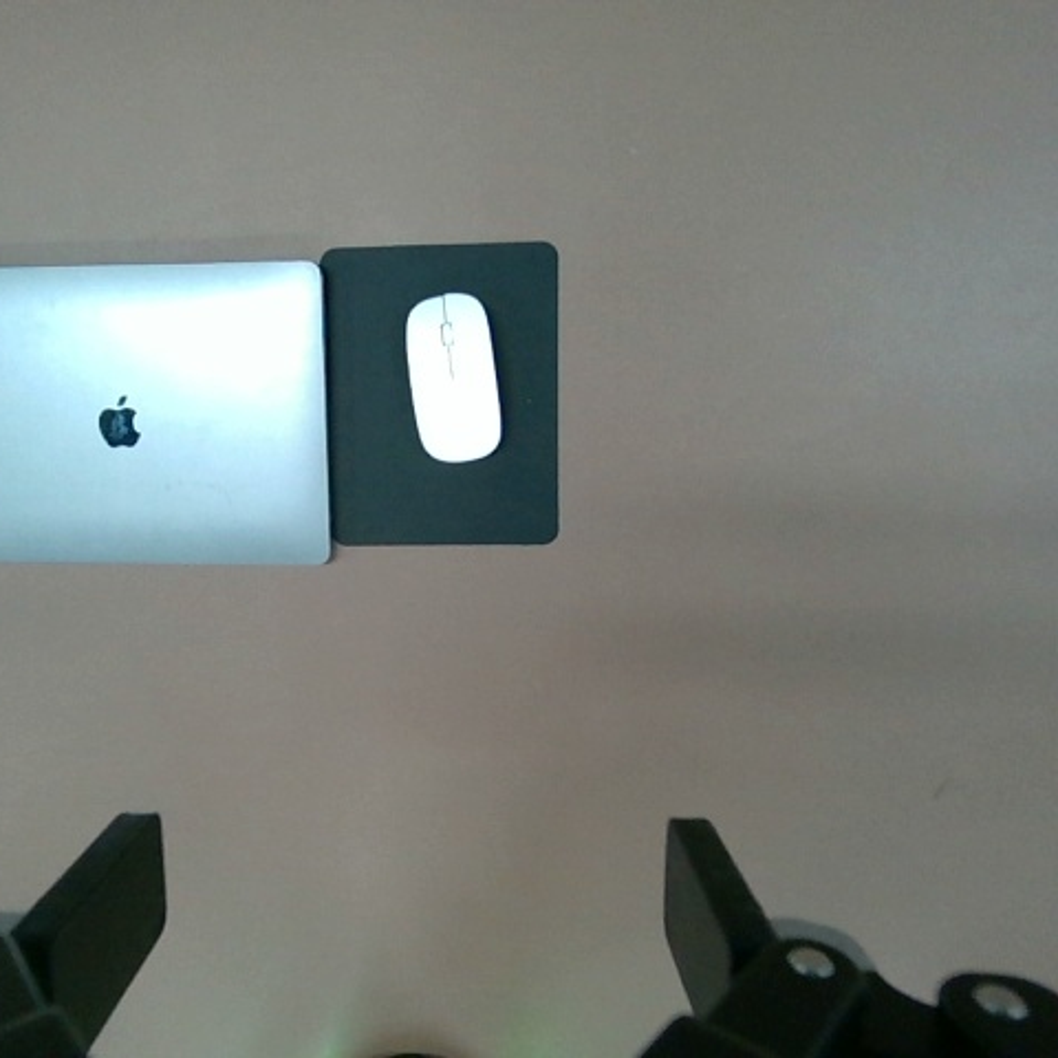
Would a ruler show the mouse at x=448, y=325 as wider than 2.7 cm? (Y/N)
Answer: Y.
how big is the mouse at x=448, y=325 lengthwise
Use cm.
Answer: 11.4 cm.
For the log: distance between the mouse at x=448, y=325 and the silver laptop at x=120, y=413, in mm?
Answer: 245 mm.
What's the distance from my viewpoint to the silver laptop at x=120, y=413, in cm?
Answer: 60.9 cm.
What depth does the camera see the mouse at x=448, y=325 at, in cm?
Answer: 57.3 cm.
